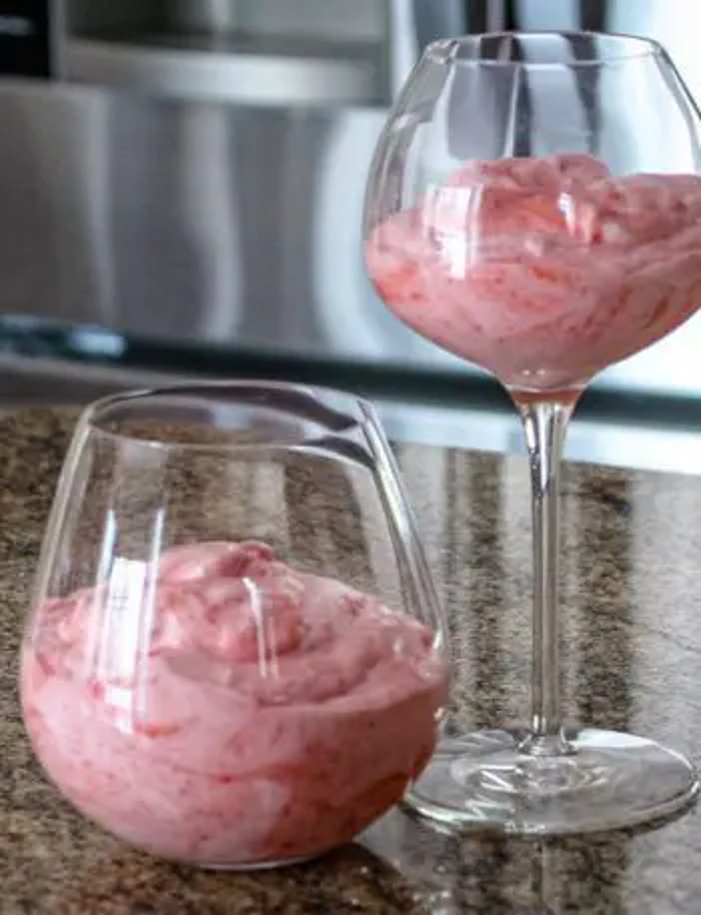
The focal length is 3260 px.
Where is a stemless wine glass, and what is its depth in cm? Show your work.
Position in the image: (231, 623)
Edges: (227, 383), (239, 863)
Size in the image = √((239 - 227)² + (863 - 383)²) = 480 px
Real size ≈ 11.2 cm
Depth = focal length × real size / size in the image = 3260 × 11.2 / 480 = 76.1 cm
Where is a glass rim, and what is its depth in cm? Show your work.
Position in the image: (221, 387)
Edges: (77, 423), (373, 411)
Size in the image = √((373 - 77)² + (423 - 411)²) = 296 px
Real size ≈ 7.1 cm
Depth = focal length × real size / size in the image = 3260 × 7.1 / 296 = 78.2 cm
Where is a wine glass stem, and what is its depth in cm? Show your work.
Position in the image: (545, 567)
Edges: (545, 403), (545, 751)
Size in the image = 751 - 403 = 348 px
Real size ≈ 9.1 cm
Depth = focal length × real size / size in the image = 3260 × 9.1 / 348 = 85.2 cm
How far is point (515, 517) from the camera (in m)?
1.084
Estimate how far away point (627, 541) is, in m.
1.048
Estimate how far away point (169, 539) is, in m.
0.757
